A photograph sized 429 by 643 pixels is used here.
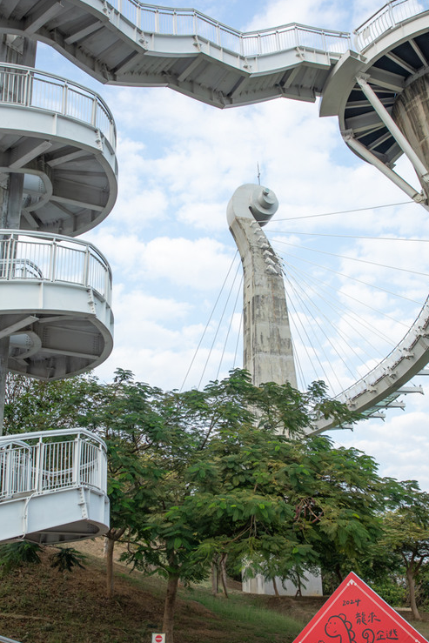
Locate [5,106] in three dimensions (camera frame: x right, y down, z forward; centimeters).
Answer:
(-419, -430, 1432)

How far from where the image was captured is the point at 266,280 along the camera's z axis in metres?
37.3

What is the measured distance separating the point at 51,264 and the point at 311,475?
28.3 ft

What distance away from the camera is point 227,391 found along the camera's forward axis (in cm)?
2163

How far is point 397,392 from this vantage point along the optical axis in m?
40.0

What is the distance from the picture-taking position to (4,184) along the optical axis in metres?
16.9

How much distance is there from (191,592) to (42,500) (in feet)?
66.0

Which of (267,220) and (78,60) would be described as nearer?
(78,60)

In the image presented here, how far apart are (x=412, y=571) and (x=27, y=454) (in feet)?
88.7

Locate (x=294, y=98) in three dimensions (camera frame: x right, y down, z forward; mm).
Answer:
(3027, -8387, 26918)

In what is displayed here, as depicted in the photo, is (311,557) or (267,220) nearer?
(311,557)

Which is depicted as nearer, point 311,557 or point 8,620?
point 311,557

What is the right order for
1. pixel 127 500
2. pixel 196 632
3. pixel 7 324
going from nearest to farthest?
pixel 7 324, pixel 127 500, pixel 196 632

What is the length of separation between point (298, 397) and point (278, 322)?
1495 cm

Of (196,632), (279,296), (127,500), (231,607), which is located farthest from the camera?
(279,296)

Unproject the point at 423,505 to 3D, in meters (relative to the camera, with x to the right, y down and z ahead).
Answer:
(6.20, 5.45, 20.50)

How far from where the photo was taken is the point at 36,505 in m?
12.1

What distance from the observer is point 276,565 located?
16.1m

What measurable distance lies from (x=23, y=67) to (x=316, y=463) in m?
11.8

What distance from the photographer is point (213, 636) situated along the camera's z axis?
22.3m

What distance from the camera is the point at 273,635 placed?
23.5 metres

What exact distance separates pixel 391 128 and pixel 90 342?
13941 millimetres

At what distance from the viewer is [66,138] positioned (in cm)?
1475
